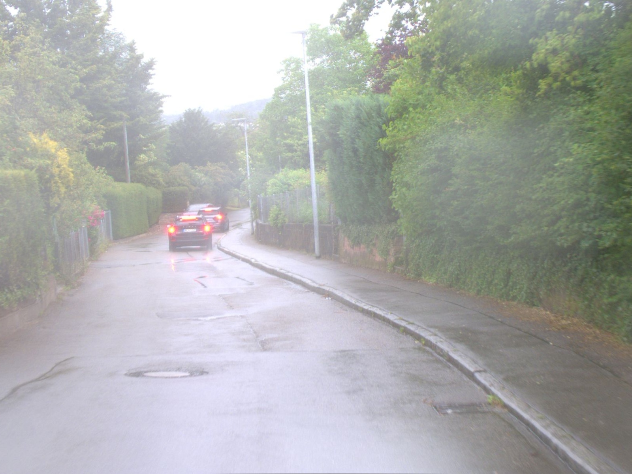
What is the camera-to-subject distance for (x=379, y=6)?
1529cm

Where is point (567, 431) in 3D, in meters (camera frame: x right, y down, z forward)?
(1.62, 1.24, 8.71)

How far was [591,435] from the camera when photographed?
8.53m

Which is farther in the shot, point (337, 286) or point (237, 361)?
point (337, 286)

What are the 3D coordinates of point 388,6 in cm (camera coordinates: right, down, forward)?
(83, -259, 1531)

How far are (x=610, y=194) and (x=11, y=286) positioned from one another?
8.70m

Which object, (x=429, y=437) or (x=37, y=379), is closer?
(x=429, y=437)

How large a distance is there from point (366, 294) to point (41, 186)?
5794mm

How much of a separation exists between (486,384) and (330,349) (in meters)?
3.95

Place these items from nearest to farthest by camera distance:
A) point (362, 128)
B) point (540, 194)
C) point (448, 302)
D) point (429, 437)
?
1. point (429, 437)
2. point (540, 194)
3. point (448, 302)
4. point (362, 128)

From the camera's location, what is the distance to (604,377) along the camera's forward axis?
1098cm

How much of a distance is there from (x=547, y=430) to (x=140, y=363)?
6.21m

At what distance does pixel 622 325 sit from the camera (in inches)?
523

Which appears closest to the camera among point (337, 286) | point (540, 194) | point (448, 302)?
point (540, 194)

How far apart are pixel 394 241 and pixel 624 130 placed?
16070mm

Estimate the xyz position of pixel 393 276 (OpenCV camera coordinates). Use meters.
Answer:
(1.50, 0.76, 26.25)

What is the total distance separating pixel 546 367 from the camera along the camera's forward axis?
11.6 m

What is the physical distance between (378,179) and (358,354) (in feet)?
41.8

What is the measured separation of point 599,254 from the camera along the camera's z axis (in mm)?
13699

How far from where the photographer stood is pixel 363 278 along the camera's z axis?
26.5 m

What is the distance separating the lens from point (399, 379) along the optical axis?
39.7 feet

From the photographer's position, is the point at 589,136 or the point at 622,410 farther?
the point at 589,136

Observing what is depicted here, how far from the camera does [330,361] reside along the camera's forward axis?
14.0 m
